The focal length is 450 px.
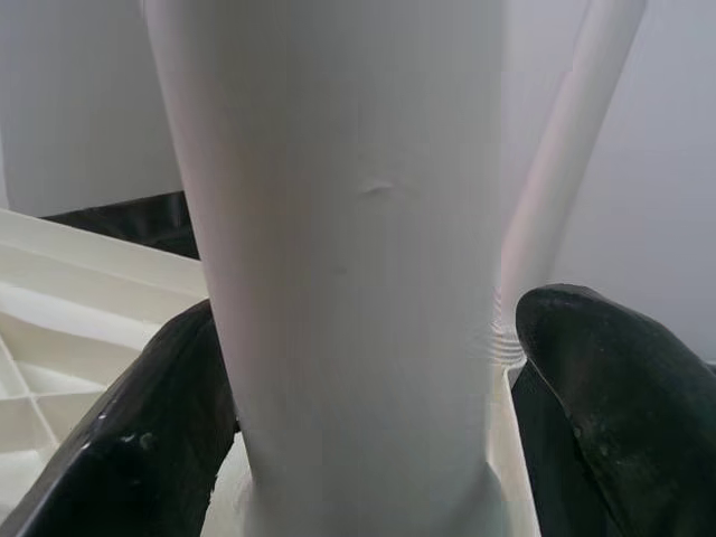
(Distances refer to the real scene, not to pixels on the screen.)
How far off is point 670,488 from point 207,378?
0.065m

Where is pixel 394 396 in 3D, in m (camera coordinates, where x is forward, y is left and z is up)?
(0.062, -0.005, -0.018)

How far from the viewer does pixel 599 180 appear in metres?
0.452

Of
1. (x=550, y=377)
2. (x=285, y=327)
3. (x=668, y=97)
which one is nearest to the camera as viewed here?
(x=285, y=327)

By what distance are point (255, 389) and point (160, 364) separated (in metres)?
0.014

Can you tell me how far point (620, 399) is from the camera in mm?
68

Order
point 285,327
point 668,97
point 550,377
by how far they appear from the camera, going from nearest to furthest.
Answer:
point 285,327
point 550,377
point 668,97

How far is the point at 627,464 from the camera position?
2.58 inches

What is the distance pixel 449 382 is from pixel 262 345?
1.11 inches

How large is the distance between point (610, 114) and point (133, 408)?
0.487m

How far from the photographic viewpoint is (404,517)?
0.068 metres

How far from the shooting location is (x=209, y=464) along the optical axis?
67 mm

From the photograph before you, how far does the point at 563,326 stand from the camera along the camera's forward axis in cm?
8.1

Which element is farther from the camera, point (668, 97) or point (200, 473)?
point (668, 97)

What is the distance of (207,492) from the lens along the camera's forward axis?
67 millimetres

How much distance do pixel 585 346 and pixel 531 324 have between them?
0.047 feet

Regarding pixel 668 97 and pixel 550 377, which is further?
pixel 668 97

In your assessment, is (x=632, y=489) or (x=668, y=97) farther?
(x=668, y=97)

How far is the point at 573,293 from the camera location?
3.34 inches

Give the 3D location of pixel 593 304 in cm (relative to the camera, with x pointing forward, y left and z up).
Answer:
(7.8, -4.1, -0.7)

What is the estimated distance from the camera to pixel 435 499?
69 mm

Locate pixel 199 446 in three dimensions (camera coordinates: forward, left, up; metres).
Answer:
(0.066, 0.023, -0.027)

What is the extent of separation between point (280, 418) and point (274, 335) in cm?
1.4
